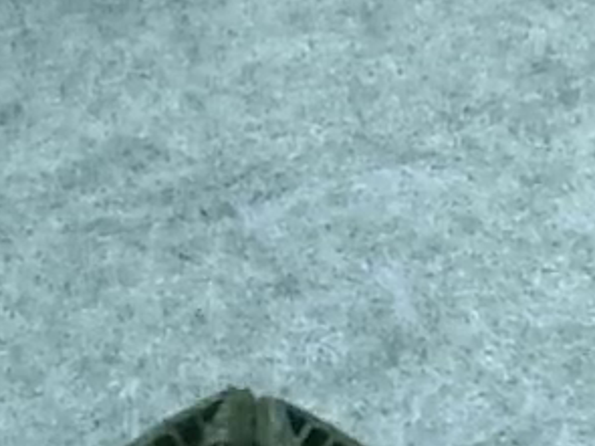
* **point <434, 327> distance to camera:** 7 inches
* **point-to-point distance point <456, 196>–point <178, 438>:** 4 inches
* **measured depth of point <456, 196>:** 7 inches
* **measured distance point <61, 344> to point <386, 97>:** 3 inches
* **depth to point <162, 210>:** 8 inches
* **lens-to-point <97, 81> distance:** 8 inches
